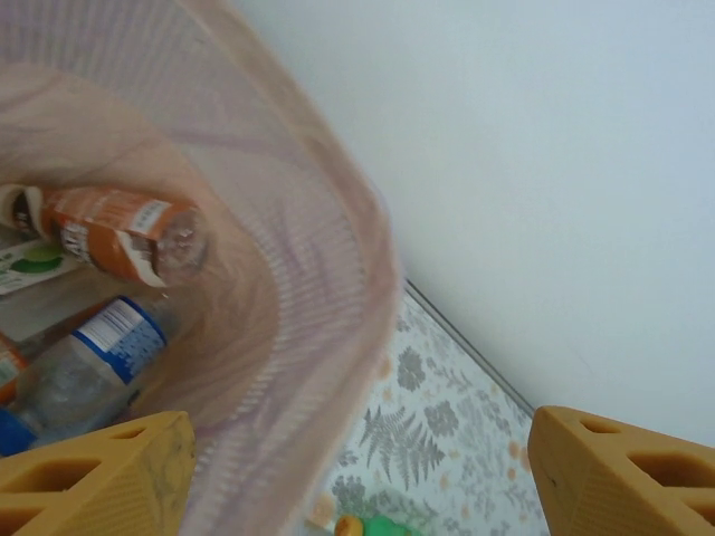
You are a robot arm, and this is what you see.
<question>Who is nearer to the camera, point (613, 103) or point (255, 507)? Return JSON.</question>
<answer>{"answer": "point (255, 507)"}</answer>
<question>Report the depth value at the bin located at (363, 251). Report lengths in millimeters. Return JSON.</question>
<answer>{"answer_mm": 249}</answer>
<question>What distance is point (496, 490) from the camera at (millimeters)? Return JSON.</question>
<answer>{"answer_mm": 676}</answer>
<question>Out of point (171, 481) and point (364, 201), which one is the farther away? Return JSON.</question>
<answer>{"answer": "point (364, 201)"}</answer>
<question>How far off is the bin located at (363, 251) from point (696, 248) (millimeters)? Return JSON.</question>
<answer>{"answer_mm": 456}</answer>
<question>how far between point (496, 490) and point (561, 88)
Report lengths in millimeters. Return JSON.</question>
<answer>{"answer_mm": 577}</answer>
